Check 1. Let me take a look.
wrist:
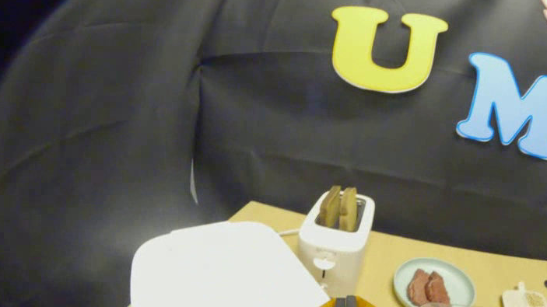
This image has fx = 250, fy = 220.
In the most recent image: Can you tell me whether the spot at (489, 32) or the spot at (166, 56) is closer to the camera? The spot at (489, 32) is nearer the lens.
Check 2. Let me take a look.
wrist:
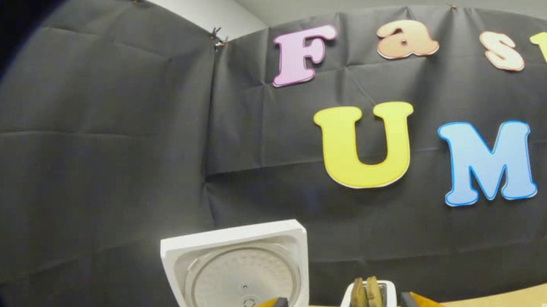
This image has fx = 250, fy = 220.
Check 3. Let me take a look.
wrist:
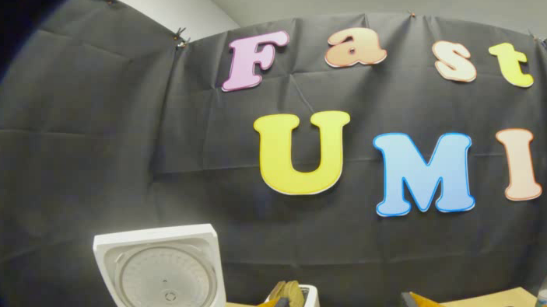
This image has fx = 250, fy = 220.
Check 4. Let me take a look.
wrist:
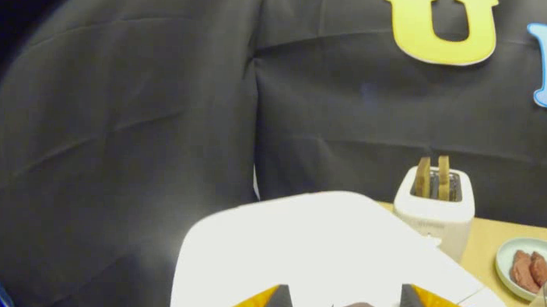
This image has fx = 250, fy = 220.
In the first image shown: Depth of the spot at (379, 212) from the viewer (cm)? 75.4cm from the camera.
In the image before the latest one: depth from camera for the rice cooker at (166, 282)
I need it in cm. Roughly 41.9cm.
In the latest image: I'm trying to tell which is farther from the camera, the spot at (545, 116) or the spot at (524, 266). I'd go with the spot at (545, 116).
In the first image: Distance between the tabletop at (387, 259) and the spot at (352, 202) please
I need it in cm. About 24.4cm.
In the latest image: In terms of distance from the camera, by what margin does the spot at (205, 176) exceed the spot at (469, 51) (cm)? The spot at (205, 176) sits 37.0cm further back.
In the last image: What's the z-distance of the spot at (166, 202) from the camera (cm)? About 76.3cm from the camera.
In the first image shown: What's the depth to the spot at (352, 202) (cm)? Maybe 54.7cm.
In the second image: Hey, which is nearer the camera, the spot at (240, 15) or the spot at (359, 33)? I'd say the spot at (359, 33).
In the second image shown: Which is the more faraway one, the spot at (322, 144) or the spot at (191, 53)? The spot at (191, 53) is the more distant one.
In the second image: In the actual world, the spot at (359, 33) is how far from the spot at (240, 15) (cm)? That's roughly 197.6cm.
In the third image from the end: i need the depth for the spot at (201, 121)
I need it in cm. Roughly 112.3cm from the viewpoint.
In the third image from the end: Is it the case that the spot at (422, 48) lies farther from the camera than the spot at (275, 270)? Yep
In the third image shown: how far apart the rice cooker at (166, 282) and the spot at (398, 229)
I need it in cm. Close to 72.3cm.
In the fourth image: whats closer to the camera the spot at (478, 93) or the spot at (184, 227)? The spot at (478, 93), I think.
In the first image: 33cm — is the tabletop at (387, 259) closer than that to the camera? Nope
